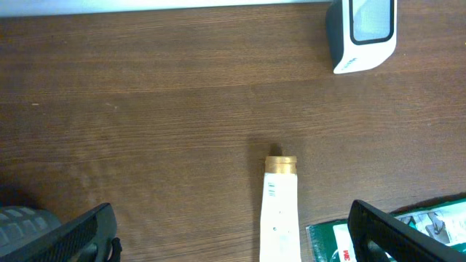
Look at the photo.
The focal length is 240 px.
The up/down move of the end effector in its own frame that lines it up with the white barcode scanner is 6.9 cm up.
Along the gripper's pointing direction, the white barcode scanner lies ahead of the fingertips by 33.0 cm.
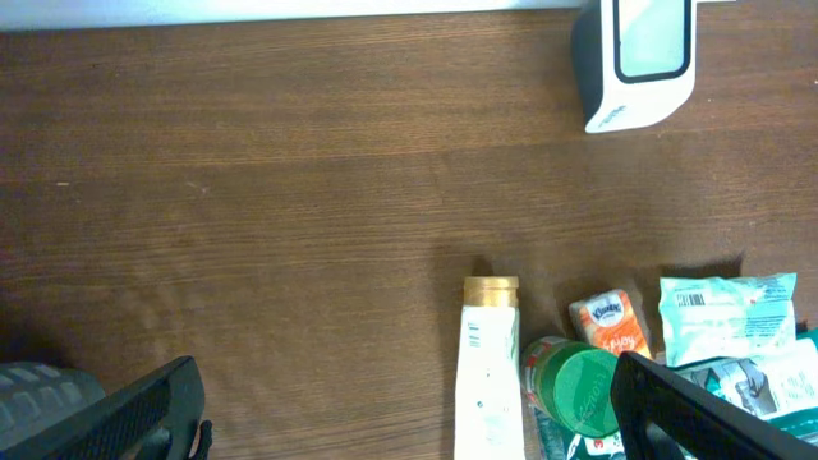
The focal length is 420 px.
The up/down move of the end effector in its own frame that lines it up with the white barcode scanner is 6.9 cm up.
Along the gripper's pointing direction, the white barcode scanner lies ahead of the fingertips by 32.8 cm.
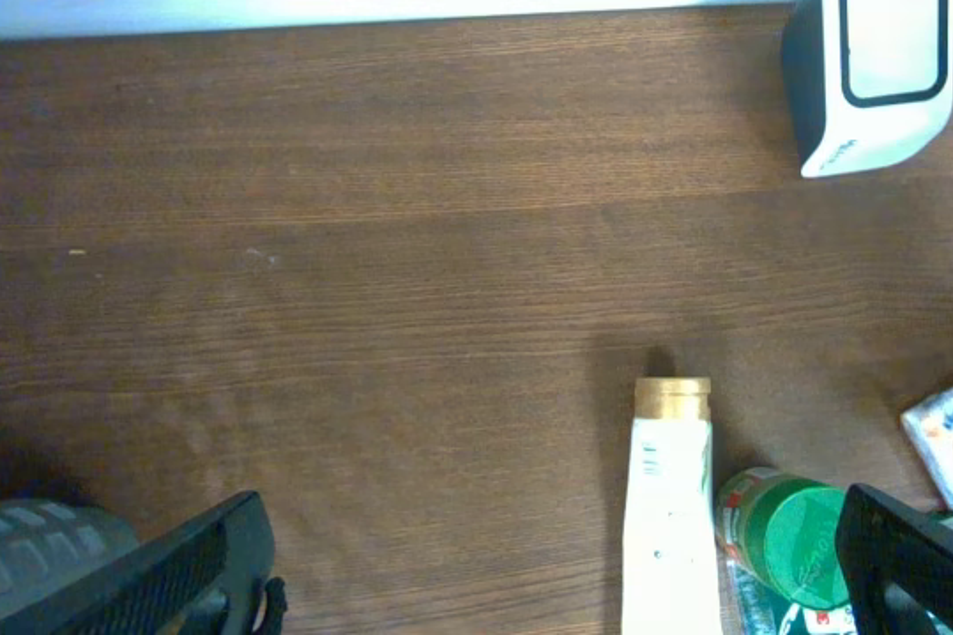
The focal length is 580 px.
The up/down move of the end effector in its own frame that lines it up with the white barcode scanner is 6.9 cm up.
Along the gripper's pointing direction, the white barcode scanner lies ahead of the fingertips by 32.6 cm.
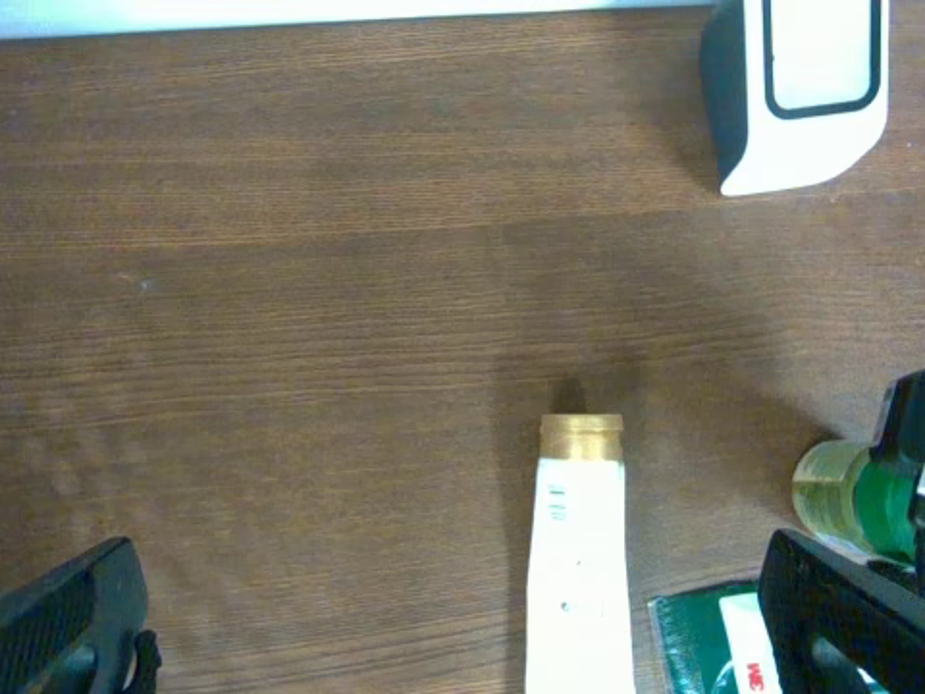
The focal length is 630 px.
The up/down move of the end effector in its own frame that lines it up with the white barcode scanner is 6.9 cm up.
Along the gripper's pointing direction, the white barcode scanner lies ahead of the fingertips by 32.6 cm.
